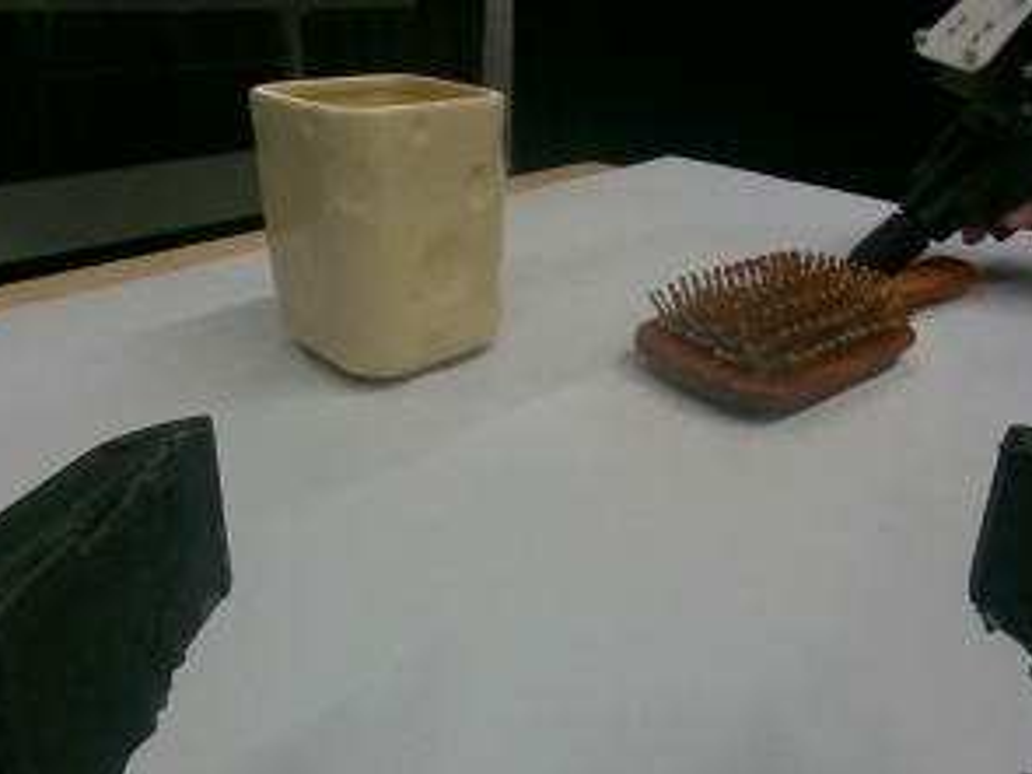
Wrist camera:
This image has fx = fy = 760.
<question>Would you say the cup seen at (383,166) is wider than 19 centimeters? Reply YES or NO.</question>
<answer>NO</answer>
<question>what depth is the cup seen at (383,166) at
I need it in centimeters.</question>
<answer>27.5</answer>
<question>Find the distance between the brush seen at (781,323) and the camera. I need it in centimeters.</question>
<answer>31.7</answer>
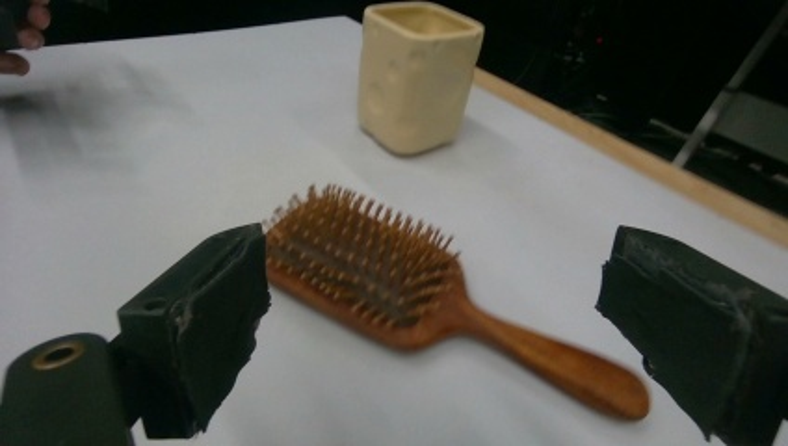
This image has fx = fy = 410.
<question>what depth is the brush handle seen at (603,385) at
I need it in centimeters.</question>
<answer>21.1</answer>
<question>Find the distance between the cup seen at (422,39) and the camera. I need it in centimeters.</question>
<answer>30.0</answer>
